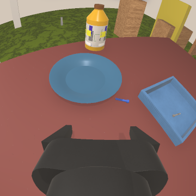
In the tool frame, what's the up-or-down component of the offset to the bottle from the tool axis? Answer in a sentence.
To bring the jaws onto the bottle vertically in the wrist view, the gripper should travel 7.5 inches up.
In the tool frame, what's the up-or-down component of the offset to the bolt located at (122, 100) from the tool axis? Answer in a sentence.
To bring the jaws onto the bolt located at (122, 100) vertically in the wrist view, the gripper should travel 0.1 inches up.
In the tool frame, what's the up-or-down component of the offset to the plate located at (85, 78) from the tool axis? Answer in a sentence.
To bring the jaws onto the plate vertically in the wrist view, the gripper should travel 1.8 inches up.
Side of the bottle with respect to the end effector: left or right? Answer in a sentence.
The bottle is positioned to the gripper's left.
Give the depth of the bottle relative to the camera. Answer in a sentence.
The bottle appears at a camera distance of 12.9 inches.
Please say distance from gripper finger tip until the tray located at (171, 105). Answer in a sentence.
The gap from the gripper tips to the tray is around 8.9 inches.
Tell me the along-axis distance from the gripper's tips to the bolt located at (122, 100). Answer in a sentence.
In the gripper's forward direction, the gap from the tips to the bolt located at (122, 100) measures 4.7 inches.
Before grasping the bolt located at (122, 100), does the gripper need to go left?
Nope.
